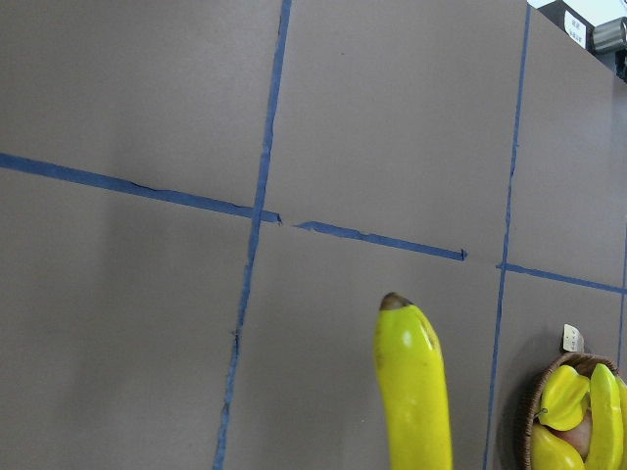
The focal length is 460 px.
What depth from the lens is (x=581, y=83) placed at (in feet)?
2.419

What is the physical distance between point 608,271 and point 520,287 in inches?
10.74

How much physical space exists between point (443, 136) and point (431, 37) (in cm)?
11.4

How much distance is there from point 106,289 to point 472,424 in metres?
0.450

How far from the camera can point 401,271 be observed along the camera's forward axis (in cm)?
48.9

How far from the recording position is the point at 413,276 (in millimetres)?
499

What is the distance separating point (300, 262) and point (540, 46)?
1.716 feet

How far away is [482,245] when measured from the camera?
22.50 inches

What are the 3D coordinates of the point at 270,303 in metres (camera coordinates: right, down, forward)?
(-0.037, 0.057, 0.397)

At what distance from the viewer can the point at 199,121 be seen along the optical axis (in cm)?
36.4

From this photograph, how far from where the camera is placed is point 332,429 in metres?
0.431

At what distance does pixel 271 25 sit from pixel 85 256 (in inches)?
9.88

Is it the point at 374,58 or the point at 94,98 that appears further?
the point at 374,58

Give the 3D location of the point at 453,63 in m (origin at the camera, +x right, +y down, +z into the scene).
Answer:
(0.167, -0.210, 0.548)

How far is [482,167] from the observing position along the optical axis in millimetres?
576

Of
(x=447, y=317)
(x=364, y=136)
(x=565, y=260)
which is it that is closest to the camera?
(x=364, y=136)

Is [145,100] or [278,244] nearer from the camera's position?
[145,100]

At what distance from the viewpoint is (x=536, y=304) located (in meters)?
0.638

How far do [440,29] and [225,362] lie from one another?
44.4 centimetres

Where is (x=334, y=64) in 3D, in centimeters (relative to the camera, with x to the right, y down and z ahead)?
(2.0, -16.9, 44.4)

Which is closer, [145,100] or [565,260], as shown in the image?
[145,100]

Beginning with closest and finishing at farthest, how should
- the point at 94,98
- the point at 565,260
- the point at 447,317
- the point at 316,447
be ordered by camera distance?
the point at 94,98, the point at 316,447, the point at 447,317, the point at 565,260

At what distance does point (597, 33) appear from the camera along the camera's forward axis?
2.729ft
